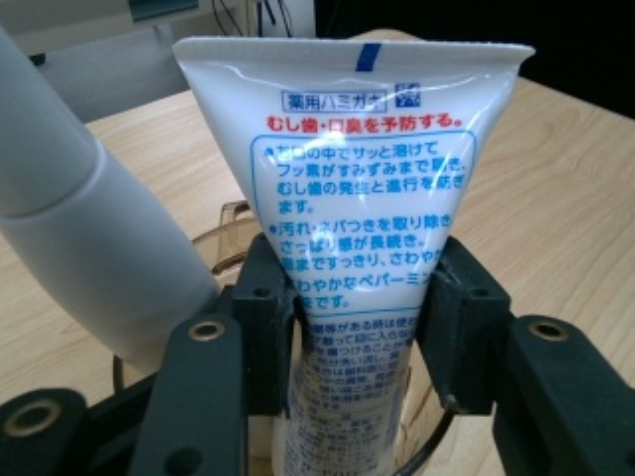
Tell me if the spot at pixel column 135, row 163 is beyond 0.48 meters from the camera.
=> no
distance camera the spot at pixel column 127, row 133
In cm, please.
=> 33.6 centimeters
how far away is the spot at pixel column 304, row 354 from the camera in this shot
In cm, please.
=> 8.9 centimeters
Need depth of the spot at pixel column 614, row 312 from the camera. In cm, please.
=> 23.0 centimeters
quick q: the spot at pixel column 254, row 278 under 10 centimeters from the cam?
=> yes
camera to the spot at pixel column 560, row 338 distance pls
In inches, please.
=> 2.7 inches
